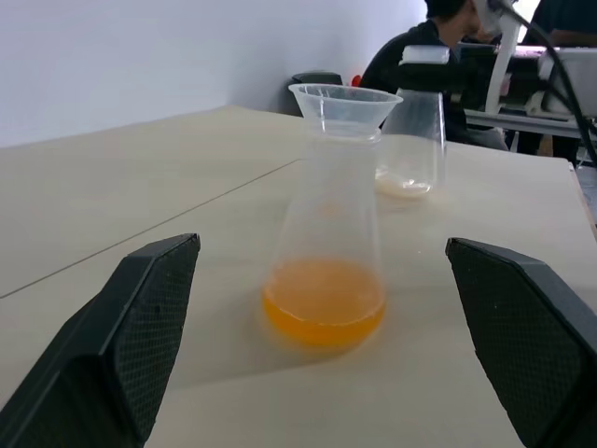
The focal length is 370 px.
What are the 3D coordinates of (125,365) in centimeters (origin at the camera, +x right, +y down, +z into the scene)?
(-2.9, 2.3, 6.1)

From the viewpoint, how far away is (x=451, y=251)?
10.2 cm

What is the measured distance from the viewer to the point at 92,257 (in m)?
0.29

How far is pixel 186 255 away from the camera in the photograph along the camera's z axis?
90 millimetres

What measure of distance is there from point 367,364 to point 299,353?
0.04 m

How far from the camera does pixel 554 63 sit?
0.25 metres

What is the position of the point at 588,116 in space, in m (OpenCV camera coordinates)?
(0.203, -0.077, 0.255)

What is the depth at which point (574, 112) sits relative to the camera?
253mm

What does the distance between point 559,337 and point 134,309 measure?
7.2cm

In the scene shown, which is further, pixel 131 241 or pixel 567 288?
pixel 131 241

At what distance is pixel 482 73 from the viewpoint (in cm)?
26.2

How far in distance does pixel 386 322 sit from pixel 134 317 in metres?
0.20

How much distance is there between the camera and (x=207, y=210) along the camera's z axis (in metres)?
0.39

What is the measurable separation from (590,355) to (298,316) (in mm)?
182

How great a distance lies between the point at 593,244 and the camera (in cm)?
37.2

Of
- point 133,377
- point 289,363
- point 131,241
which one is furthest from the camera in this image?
point 131,241

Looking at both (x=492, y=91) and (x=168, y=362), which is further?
(x=492, y=91)
